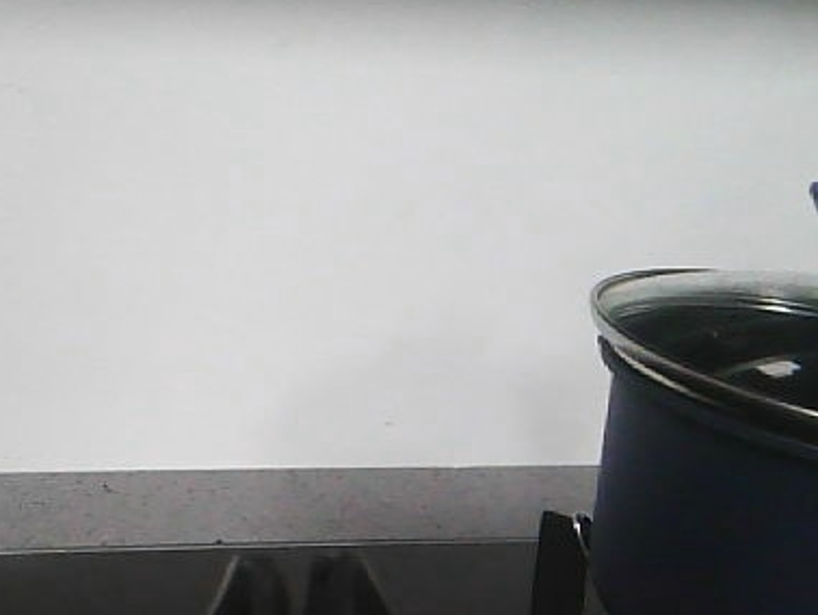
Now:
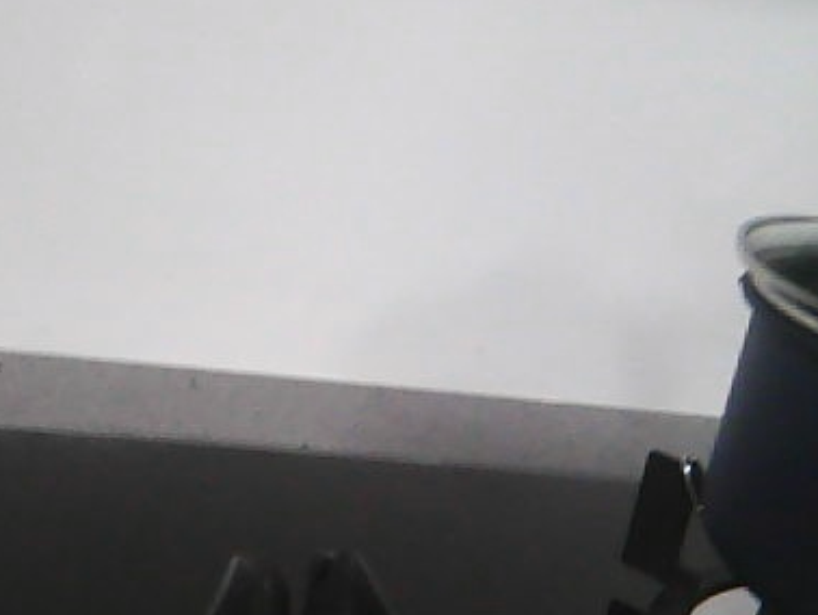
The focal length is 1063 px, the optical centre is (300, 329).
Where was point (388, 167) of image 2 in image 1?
[276, 256]
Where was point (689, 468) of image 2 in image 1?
[579, 526]
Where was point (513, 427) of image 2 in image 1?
[424, 497]
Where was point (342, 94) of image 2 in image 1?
[223, 191]
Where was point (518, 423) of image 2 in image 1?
[428, 492]
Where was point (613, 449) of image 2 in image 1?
[521, 508]
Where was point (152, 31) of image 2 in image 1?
[29, 148]
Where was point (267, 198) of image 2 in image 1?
[160, 297]
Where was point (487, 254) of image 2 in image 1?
[382, 330]
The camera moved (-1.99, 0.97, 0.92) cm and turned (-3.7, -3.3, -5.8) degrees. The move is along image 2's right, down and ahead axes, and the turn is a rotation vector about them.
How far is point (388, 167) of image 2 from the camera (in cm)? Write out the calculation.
In image 1: (276, 256)
Lens distortion: small
Corrected for the turn = (276, 256) rotated by (3.7, 3.3, 5.8) degrees = (348, 188)
Shift in x = 348 - 388 = -40 px
Pixels from centre = 348 - 300 = 48 px
Depth = (focal length * move right - pixels from centre * move ahead) / shift = (1063 * (-1.99) - 48 * 0.92) / (-40) = (-2115.37 - 44.16) / (-40) = -2159.53 / (-40) = 54.0 cm
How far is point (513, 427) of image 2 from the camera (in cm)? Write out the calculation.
In image 1: (424, 497)
Lens distortion: small
Corrected for the turn = (424, 497) rotated by (3.7, 3.3, 5.8) degrees = (471, 443)
Shift in x = 471 - 513 = -42 px
Pixels from centre = 471 - 300 = 171 px
Depth = (focal length * move right - pixels from centre * move ahead) / shift = (1063 * (-1.99) - 171 * 0.92) / (-42) = (-2115.37 - 157.32) / (-42) = -2272.69 / (-42) = 54.1 cm
